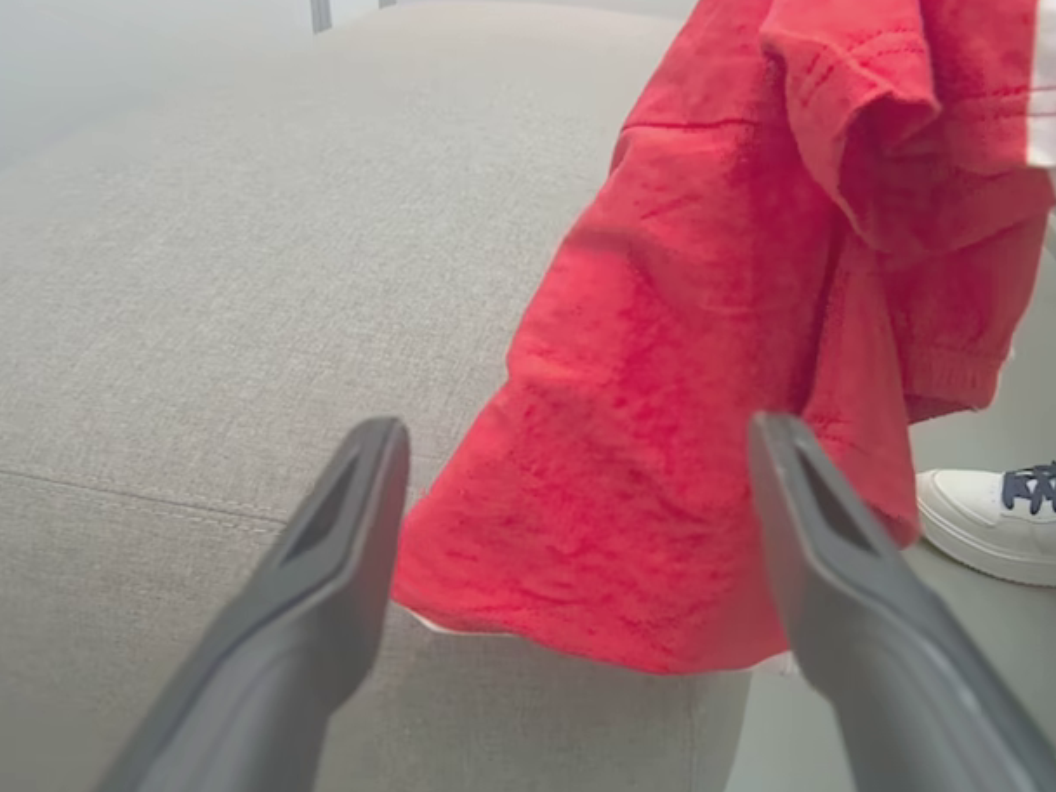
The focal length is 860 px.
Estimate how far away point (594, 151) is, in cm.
59.0
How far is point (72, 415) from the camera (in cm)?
35.1
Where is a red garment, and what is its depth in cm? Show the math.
Pixel: (796, 261)
Endpoints: (621, 137), (1008, 350)
Apparent size = sqrt((1008 - 621)^2 + (350 - 137)^2) = 442 px
Physical size: about 10.9 cm
Distance = focal length * physical size / apparent size = 860 * 10.9 / 442 = 21.2 cm
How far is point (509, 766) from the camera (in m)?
0.328
